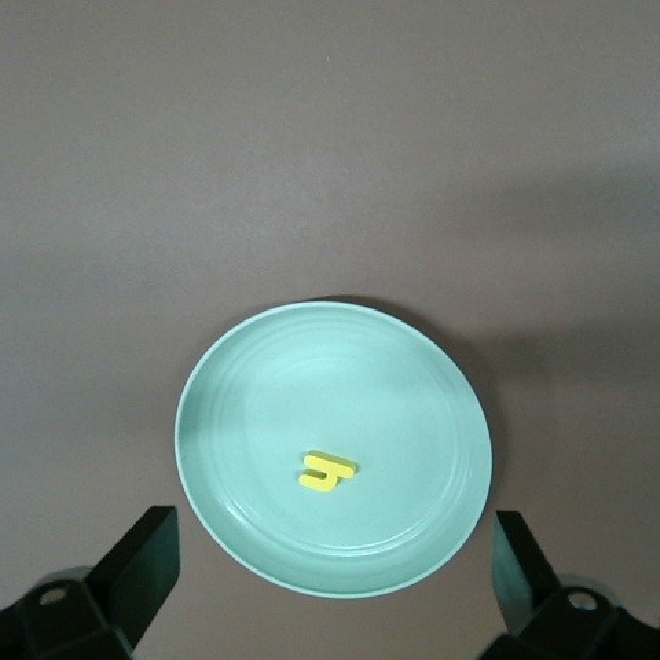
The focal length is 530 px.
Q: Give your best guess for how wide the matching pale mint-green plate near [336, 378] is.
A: 19.8 cm.
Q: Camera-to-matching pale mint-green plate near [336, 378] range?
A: 33.9 cm.
